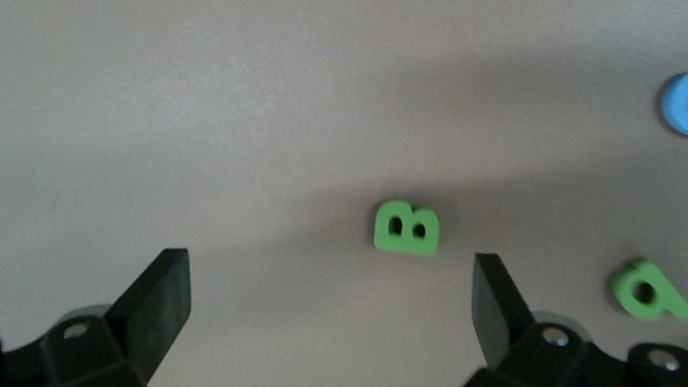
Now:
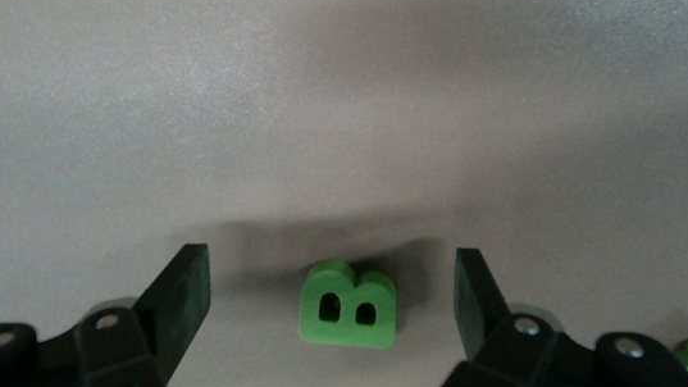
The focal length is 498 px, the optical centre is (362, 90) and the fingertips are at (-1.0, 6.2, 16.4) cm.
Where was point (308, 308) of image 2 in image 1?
[380, 226]
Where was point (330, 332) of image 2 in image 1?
[395, 243]
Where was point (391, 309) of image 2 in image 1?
[435, 229]
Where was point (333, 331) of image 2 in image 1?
[398, 242]
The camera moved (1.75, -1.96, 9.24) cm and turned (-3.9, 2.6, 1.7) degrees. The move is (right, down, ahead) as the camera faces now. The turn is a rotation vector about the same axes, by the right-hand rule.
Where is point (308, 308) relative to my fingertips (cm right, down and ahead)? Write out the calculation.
Match in image 1: (380, 226)
Lens distortion: small
With the camera's turn undone = (380, 226) rotated by (3.9, -2.6, -1.7) degrees = (361, 190)
Disparity in y = 190 - 308 = -118 px
Pixels from centre = 190 - 90 = 100 px
Depth = (focal length * move down - pixels from centre * move ahead) / disparity = (498 * (-1.96) - 100 * 9.24) / (-118) = (-976.08 - 924) / (-118) = -1900.08 / (-118) = 16.1 cm
Right of the camera = (x - centre x) * depth / focal length = (308 - 362) * 16.1 / 498 = -1.7 cm
Down from the camera = (y - centre y) * depth / focal length = (308 - 90) * 16.1 / 498 = 7.0 cm
Offset = (right, down, depth) - fingertips = (-1.7, 7.0, 16.1) - (-1.0, 6.2, 16.4) = (-0.7, 0.8, -0.3) cm
Would closing now pinch that exact spot? yes
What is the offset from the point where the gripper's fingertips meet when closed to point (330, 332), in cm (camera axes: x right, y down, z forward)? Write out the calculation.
Match in image 1: (395, 243)
Lens distortion: small
With the camera's turn undone = (395, 243) rotated by (3.9, -2.6, -1.7) degrees = (376, 206)
Disparity in y = 206 - 332 = -126 px
Pixels from centre = 206 - 90 = 116 px
Depth = (focal length * move down - pixels from centre * move ahead) / disparity = (498 * (-1.96) - 116 * 9.24) / (-126) = (-976.08 - 1071.84) / (-126) = -2047.92 / (-126) = 16.3 cm
Right of the camera = (x - centre x) * depth / focal length = (330 - 362) * 16.3 / 498 = -1.0 cm
Down from the camera = (y - centre y) * depth / focal length = (332 - 90) * 16.3 / 498 = 7.9 cm
Offset = (right, down, depth) - fingertips = (-1.0, 7.9, 16.3) - (-1.0, 6.2, 16.4) = (0.0, 1.7, -0.1) cm
Would closing now pinch that exact spot? maybe
